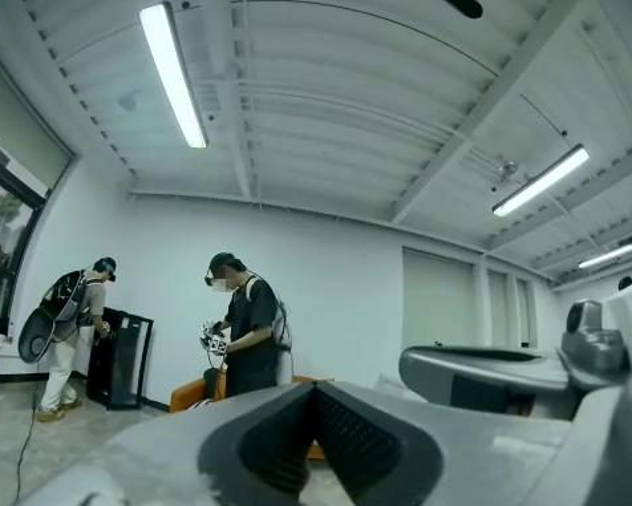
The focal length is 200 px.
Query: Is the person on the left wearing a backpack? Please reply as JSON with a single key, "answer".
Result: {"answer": "yes"}
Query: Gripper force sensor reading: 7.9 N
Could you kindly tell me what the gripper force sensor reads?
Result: The gripper force sensor reads 7.9 N.
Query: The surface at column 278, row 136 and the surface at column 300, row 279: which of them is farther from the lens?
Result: surface at column 300, row 279
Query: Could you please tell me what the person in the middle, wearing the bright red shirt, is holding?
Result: The shirt is black, not red; they're holding a handheld device.
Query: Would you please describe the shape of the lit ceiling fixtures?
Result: They are long, narrow and straight, like bars.
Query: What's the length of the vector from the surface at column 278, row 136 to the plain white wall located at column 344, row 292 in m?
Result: 1.80
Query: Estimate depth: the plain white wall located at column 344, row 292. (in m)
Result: 2.29
